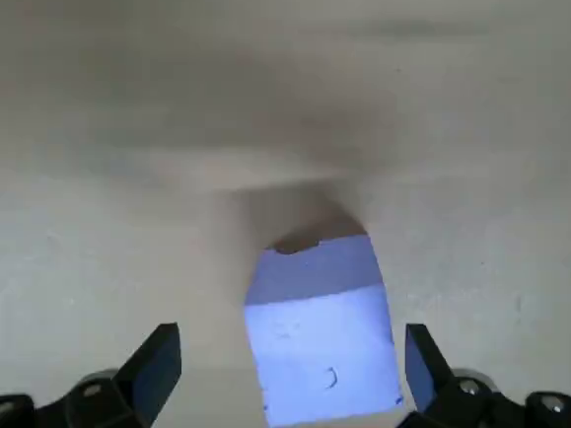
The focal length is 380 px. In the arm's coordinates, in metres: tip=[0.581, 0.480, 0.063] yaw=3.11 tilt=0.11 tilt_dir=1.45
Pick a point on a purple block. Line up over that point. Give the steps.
Purple block: pixel (321, 333)
Spot straight below the gripper: (295, 326)
Gap right in the picture ≈ 0.010 m
Gap up in the picture ≈ 0.003 m
Picture right, in the arm's axes = (cos(yaw), sin(yaw)) = (cos(3.11), sin(3.11)) = (-1.000, 0.032)
Picture up, in the arm's axes = (-sin(yaw), cos(yaw)) = (-0.032, -1.000)
Move = gap right × picture right + gap up × picture up = 0.010 × (-1.000, 0.032) + 0.003 × (-0.032, -1.000) = (-0.010, -0.003) m
New position = tip + move = (0.581, 0.480) + (-0.010, -0.003) = (0.571, 0.477) m
Distance to move = √((-0.010)² + (-0.003)²) = 0.010 m
Already lined up (within 0.02 m)? 0.010 < 0.02, so yes
